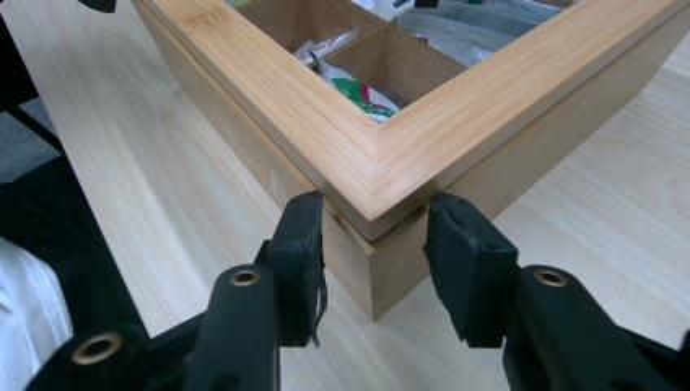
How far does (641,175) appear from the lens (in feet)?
0.636

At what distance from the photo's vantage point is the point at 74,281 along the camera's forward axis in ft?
0.774

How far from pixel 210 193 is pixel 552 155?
0.620 ft

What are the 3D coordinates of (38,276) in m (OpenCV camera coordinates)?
(-0.179, 0.047, 0.205)

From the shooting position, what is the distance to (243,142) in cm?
17.3

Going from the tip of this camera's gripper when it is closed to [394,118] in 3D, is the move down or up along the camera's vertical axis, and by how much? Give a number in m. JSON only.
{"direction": "up", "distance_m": 0.030}

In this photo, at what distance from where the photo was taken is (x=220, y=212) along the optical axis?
0.203 meters

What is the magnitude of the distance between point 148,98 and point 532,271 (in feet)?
0.937

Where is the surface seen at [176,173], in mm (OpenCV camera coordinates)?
(-106, -14, 223)

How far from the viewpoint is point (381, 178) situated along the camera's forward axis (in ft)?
0.298

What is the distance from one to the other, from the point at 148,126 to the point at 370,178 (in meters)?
0.219

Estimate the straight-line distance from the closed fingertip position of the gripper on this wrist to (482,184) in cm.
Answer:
3.8

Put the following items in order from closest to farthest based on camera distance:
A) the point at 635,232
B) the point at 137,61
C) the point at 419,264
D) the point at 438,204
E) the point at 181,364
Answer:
the point at 181,364
the point at 438,204
the point at 419,264
the point at 635,232
the point at 137,61

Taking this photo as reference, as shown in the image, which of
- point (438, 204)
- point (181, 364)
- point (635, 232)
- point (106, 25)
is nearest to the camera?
point (181, 364)

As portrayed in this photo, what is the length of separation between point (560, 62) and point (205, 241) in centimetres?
18.0

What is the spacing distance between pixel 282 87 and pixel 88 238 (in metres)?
0.240

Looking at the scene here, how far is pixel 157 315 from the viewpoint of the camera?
17.2cm

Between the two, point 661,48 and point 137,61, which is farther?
point 137,61

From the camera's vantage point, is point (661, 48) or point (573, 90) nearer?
point (573, 90)

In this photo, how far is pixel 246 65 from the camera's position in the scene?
4.80 inches

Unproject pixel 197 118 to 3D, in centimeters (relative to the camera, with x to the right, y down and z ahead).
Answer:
(-10.4, -5.4, 25.0)

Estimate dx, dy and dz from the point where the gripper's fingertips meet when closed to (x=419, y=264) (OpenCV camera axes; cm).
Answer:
(2.0, 2.0, 2.5)

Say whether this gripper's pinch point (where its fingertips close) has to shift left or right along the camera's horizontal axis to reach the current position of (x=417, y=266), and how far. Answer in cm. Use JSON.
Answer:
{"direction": "right", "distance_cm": 2.0}

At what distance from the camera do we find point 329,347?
0.157m

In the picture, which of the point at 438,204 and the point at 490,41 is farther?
the point at 490,41

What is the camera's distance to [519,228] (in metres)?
0.182

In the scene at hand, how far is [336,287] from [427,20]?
5.13 inches
